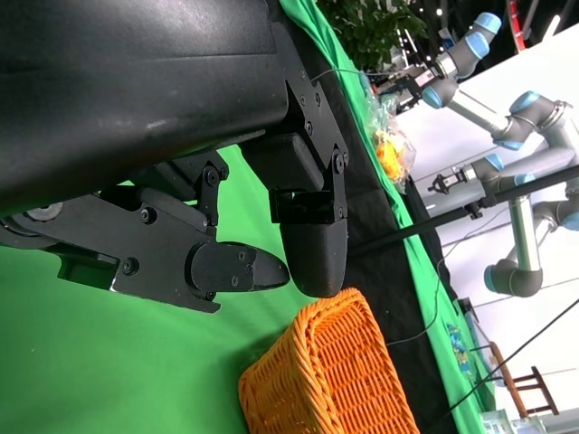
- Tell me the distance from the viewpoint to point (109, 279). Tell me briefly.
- From the viewpoint of this photo, point (109, 279) is 9.5 cm away.
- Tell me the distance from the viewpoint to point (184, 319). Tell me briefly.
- From the viewpoint of this photo, point (184, 319) is 26.3 cm away.
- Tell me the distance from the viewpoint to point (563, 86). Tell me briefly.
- From the viewpoint of this photo, point (563, 86) is 162.0 cm away.
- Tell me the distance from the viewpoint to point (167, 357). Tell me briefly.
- From the viewpoint of this photo, point (167, 357) is 23.7 cm away.
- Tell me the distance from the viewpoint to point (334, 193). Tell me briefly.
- From the viewpoint of this photo, point (334, 193) is 14.5 cm away.
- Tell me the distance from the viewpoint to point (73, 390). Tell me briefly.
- From the viewpoint of this photo, point (73, 390) is 18.1 cm away.
